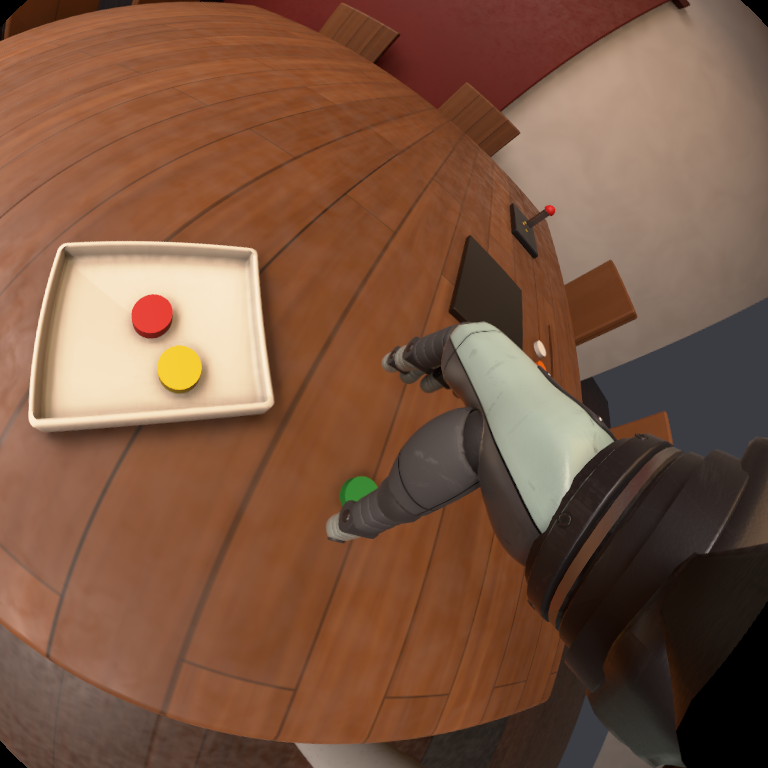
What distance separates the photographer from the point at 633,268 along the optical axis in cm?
169.9

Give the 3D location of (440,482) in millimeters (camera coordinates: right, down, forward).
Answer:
(19, 32, 100)

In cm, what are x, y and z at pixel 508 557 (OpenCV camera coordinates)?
(17.2, 24.0, 36.8)

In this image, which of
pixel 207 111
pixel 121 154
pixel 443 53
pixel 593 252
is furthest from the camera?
pixel 593 252

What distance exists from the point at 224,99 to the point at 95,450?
57.4 centimetres

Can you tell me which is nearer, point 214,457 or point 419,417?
point 214,457

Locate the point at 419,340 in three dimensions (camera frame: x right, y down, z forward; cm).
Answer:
(2.0, -2.4, 17.6)

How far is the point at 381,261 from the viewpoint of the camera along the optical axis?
1.338ft

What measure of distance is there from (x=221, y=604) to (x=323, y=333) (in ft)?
0.867

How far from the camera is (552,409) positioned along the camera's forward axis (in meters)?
0.078

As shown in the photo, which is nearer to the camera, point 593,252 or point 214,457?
point 214,457

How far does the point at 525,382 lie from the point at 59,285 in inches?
13.12

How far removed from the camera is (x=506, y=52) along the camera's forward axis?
914 mm

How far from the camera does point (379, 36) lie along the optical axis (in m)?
0.919

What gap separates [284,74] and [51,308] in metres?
0.766

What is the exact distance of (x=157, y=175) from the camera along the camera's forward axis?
0.791ft

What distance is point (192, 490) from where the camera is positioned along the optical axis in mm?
196

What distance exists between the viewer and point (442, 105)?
119.7cm

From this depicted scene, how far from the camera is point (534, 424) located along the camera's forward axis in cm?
7.6

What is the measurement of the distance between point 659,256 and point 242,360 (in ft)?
8.570

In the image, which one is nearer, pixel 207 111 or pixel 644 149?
pixel 207 111

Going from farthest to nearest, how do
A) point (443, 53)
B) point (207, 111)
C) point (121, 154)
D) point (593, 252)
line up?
point (593, 252)
point (443, 53)
point (207, 111)
point (121, 154)

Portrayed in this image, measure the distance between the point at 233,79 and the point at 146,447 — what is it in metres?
0.694
